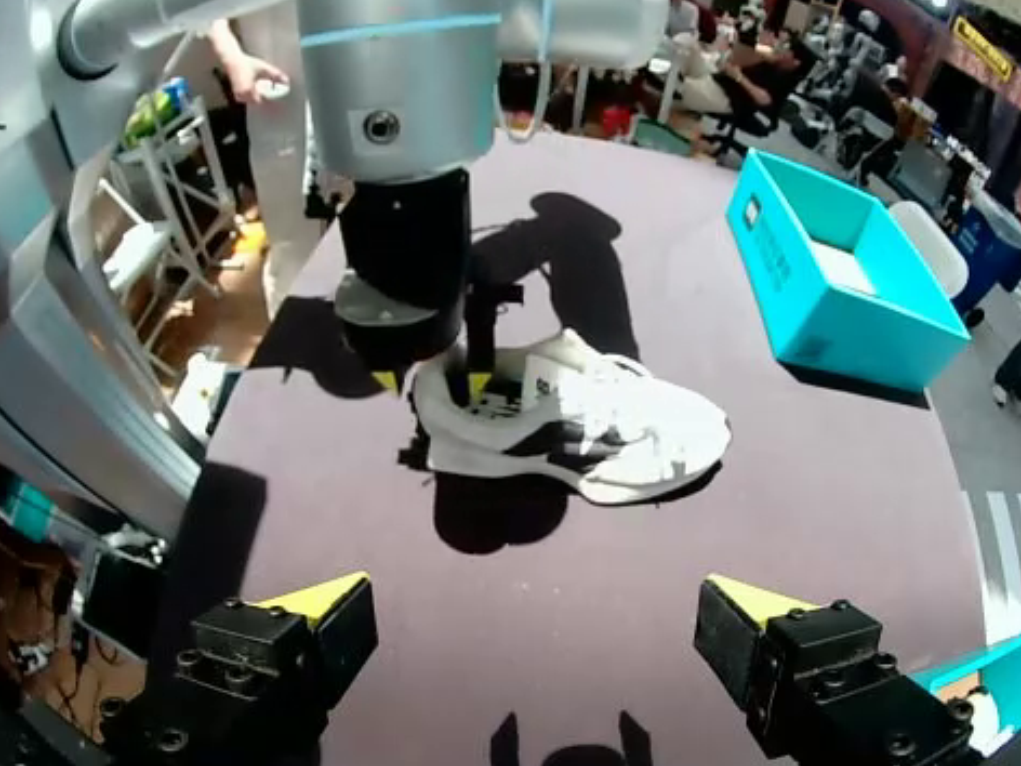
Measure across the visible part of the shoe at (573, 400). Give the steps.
Physical span ≈ 12.2 cm
Edge pixels: (557, 480), (585, 342)
Apparent span = √((585 − 557)² + (480 − 342)²) = 141 px
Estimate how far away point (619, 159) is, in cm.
80.6
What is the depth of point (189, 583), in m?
0.316
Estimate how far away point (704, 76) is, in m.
2.093
